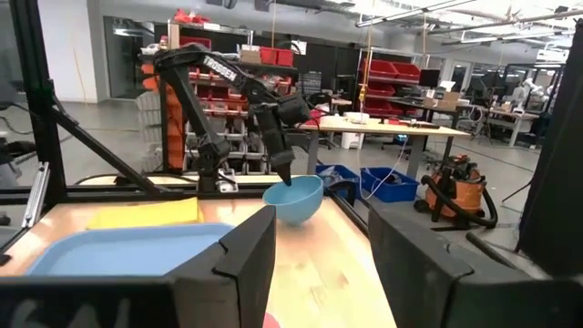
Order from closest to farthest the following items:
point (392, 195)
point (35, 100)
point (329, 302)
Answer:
point (329, 302)
point (35, 100)
point (392, 195)

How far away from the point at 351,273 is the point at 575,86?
95.09 inches

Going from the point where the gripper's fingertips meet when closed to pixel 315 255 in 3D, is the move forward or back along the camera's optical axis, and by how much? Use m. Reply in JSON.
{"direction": "forward", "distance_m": 0.498}

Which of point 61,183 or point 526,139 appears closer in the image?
point 61,183

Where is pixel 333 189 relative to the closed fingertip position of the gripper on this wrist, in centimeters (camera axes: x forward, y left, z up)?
(78.6, -11.5, -5.6)

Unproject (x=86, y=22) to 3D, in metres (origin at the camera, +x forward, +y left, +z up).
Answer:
(4.695, 3.347, 2.319)

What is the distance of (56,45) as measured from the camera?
184.74 inches

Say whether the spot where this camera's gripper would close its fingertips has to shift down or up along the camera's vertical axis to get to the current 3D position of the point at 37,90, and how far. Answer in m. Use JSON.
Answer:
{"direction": "up", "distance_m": 0.181}

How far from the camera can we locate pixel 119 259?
53.8 cm

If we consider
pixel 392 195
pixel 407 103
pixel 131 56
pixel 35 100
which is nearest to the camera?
pixel 35 100

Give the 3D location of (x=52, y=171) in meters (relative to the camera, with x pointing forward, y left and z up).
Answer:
(0.685, 0.568, -0.015)

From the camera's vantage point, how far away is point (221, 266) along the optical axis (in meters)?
0.061

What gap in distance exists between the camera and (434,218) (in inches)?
102.46

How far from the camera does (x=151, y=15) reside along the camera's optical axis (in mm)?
4935

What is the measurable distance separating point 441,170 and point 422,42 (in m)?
3.848

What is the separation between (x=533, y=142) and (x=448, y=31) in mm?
2754

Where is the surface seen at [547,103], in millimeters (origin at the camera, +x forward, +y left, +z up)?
(5516, -4842, 1181)

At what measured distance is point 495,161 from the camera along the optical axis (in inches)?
183.04

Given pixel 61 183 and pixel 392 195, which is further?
pixel 392 195

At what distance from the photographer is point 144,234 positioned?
1.992 feet

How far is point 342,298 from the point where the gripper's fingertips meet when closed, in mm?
448

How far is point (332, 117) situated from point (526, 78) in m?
5.031

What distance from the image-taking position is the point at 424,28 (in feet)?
17.272

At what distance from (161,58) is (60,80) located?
5548 millimetres

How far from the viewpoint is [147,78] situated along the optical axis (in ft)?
8.428

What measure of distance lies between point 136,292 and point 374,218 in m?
0.079

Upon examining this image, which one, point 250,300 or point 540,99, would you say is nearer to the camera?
point 250,300
